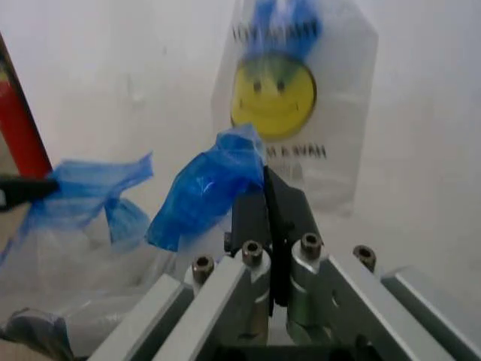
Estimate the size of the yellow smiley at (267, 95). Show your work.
Real size ≈ 14.0 cm
Endpoints: (233, 91), (315, 102)
Size in the image = sqrt((315 - 233)^2 + (102 - 91)^2) = 83 px
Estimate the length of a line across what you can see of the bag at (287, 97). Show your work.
Real size ≈ 27.0 cm
Endpoints: (215, 86), (367, 110)
Size in the image = sqrt((367 - 215)^2 + (110 - 86)^2) = 154 px
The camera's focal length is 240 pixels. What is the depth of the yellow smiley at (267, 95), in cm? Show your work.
Depth = focal length * real size / size in the image = 240 * 14.0 / 83 = 40.5 cm
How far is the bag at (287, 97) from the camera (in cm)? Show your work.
Depth = focal length * real size / size in the image = 240 * 27.0 / 154 = 42.1 cm
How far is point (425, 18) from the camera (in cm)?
33.0
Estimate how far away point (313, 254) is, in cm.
8.3
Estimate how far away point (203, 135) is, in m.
0.532
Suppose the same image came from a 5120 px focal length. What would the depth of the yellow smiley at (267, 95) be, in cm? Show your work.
Depth = focal length * real size / size in the image = 5120 * 14.0 / 83 = 863.6 cm
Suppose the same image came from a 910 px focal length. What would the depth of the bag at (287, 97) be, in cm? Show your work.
Depth = focal length * real size / size in the image = 910 * 27.0 / 154 = 159.5 cm
